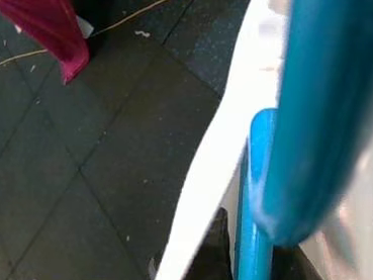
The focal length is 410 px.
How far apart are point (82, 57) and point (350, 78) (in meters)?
1.338

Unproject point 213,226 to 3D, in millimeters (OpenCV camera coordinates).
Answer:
(5, 18, 82)

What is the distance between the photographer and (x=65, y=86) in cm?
137.4

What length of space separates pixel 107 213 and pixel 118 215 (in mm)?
43

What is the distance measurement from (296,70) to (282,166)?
0.044 feet

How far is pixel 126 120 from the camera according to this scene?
1146mm

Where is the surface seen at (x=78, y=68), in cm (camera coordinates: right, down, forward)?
(-34.8, -22.8, 133.9)

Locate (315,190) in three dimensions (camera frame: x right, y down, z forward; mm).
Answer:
(18, 7, 56)

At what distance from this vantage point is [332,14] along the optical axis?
0.053m

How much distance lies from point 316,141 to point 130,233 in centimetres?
102.3

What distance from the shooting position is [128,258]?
1.022 m

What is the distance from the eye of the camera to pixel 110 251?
3.500 feet

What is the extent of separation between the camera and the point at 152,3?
1192 millimetres

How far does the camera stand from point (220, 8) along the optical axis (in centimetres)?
102.3

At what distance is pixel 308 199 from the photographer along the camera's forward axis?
56mm

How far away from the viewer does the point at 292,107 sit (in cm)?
5.6
